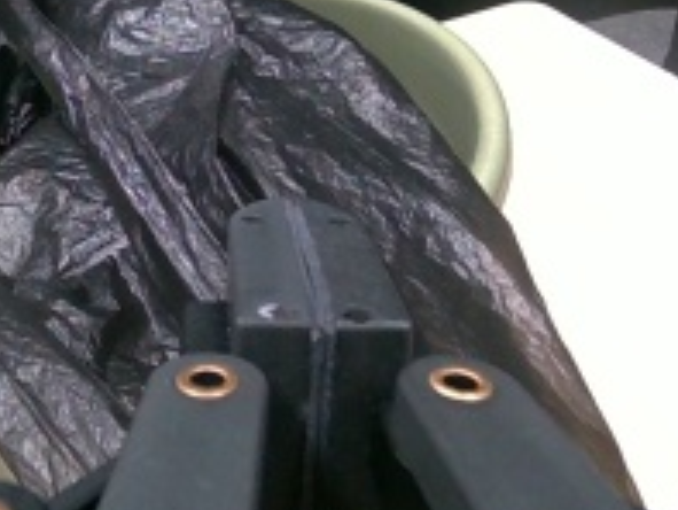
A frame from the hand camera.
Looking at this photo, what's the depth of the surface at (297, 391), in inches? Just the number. 3.1
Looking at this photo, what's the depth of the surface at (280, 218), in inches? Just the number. 4.3
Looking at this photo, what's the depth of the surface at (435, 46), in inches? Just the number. 9.9
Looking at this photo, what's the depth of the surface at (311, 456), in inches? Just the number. 3.2
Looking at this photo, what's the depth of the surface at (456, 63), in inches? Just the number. 9.5
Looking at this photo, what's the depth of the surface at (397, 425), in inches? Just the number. 2.9
